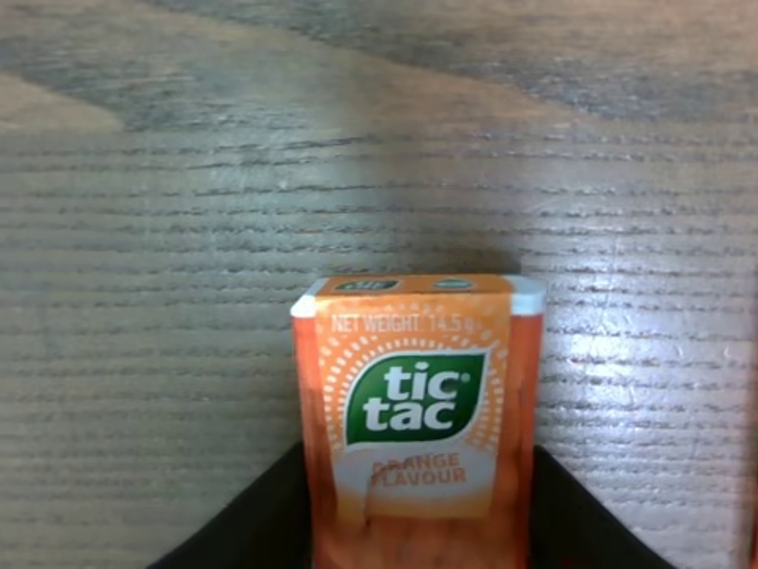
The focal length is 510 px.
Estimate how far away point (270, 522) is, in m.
0.072
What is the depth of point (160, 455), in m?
0.093
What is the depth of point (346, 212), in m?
0.083
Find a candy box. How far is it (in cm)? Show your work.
Position in the image: (417, 345)
Edges: (302, 422), (532, 422)
Apparent size = 532 - 302 = 230 px
Real size ~ 3.5 cm
Depth = focal length * real size / apparent size = 510 * 3.5 / 230 = 7.8 cm
